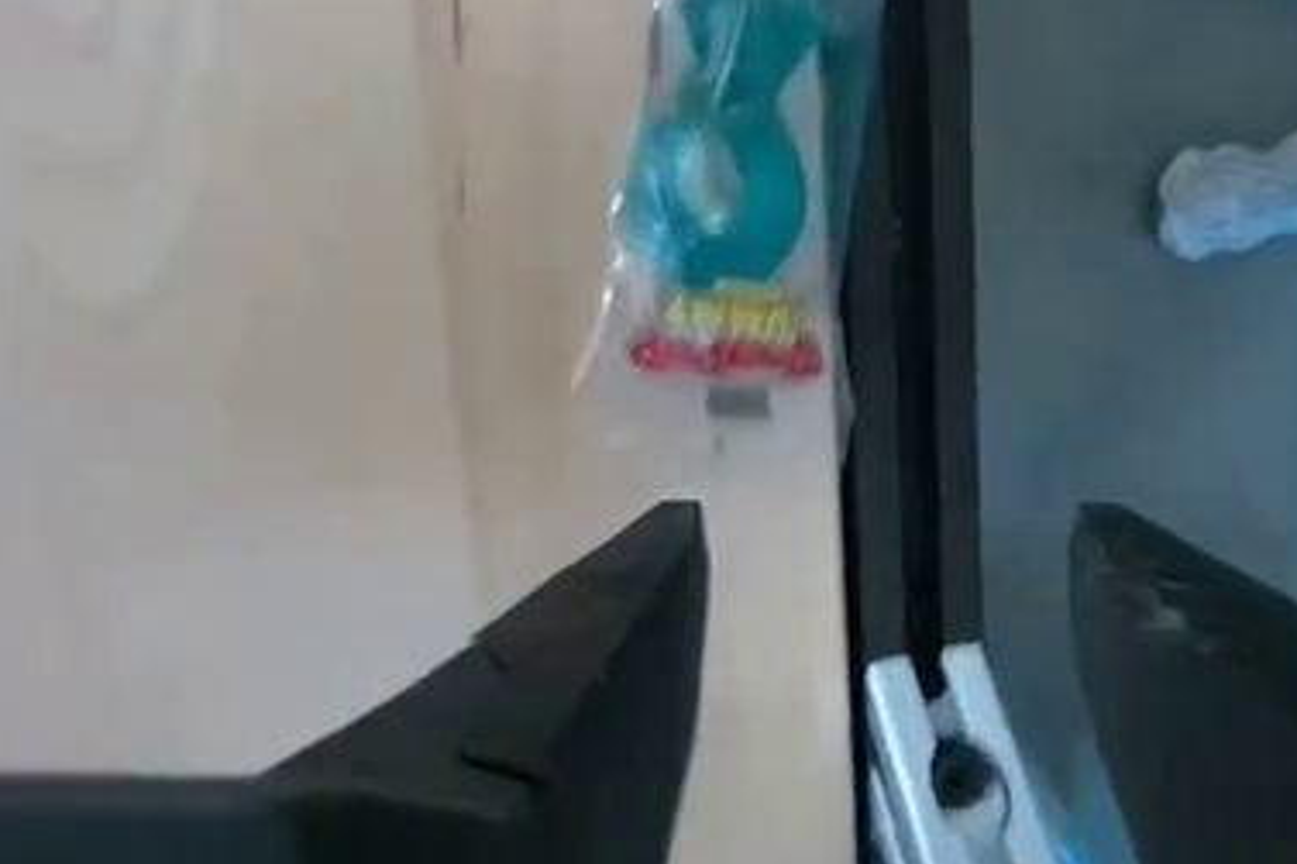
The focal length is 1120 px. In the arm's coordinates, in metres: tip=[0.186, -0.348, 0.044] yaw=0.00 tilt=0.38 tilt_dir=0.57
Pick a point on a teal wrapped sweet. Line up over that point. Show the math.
Teal wrapped sweet: at (720, 173)
Spot straight below the gripper: (747, 446)
Offset right in the picture ≈ -0.004 m
Offset up in the picture ≈ 0.039 m
Picture right, in the arm's axes = (cos(yaw), sin(yaw)) = (cos(0.00), sin(0.00)) = (1.000, 0.000)
Picture up, in the arm's axes = (-sin(yaw), cos(yaw)) = (0.000, 1.000)
Move = offset right × picture right + offset up × picture up = -0.004 × (1.000, 0.000) + 0.039 × (0.000, 1.000) = (-0.004, 0.039) m
New position = tip + move = (0.186, -0.348) + (-0.004, 0.039) = (0.182, -0.309) m
Distance to move = √((-0.004)² + 0.039²) = 0.039 m
Lined up to begin with (within 0.02 m)? 0.039 ≥ 0.02, so no
